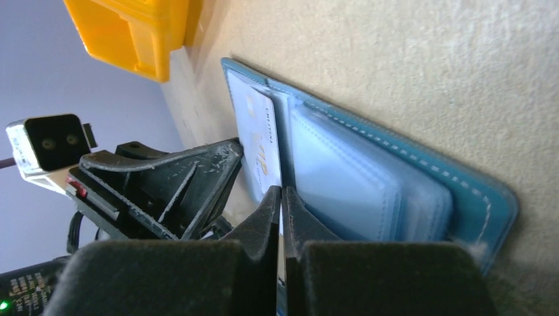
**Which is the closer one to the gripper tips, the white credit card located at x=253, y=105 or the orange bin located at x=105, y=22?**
the white credit card

